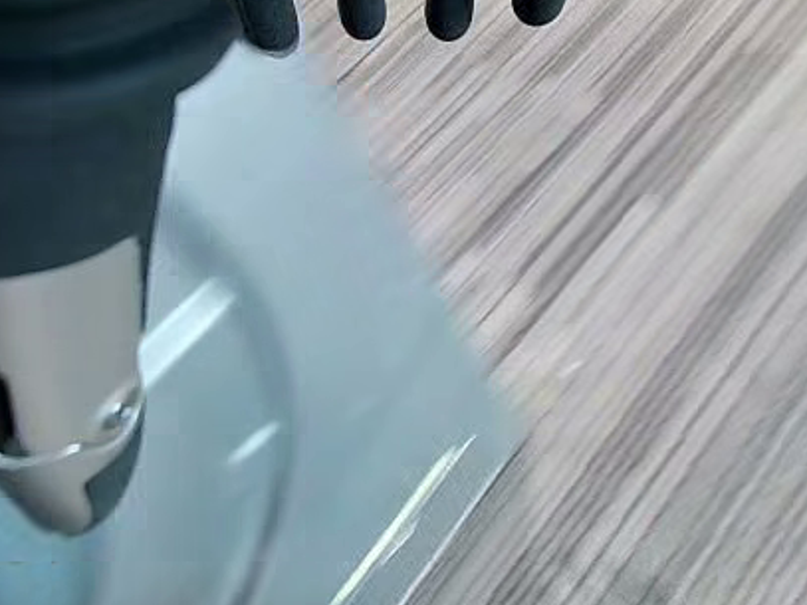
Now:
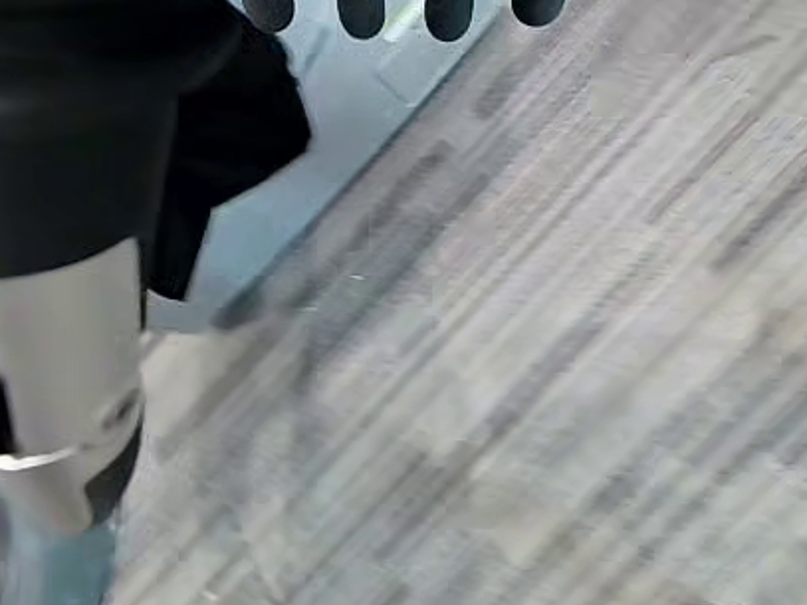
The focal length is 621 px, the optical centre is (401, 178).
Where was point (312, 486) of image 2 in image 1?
out of view
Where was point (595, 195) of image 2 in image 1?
out of view
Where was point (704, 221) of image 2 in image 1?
out of view
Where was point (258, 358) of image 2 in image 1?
out of view
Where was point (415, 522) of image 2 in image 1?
out of view
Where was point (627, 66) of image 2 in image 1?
[659, 509]
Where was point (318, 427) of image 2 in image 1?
out of view
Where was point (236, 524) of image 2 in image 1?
out of view
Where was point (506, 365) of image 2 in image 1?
out of view
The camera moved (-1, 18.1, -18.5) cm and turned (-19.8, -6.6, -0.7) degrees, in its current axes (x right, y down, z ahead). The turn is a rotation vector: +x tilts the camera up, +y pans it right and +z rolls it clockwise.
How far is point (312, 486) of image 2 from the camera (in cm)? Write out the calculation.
In image 1: out of view, so can't triangulate
Depth ≈ 63.4 cm
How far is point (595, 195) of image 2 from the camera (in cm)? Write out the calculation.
In image 1: out of view, so can't triangulate
Depth ≈ 59.3 cm
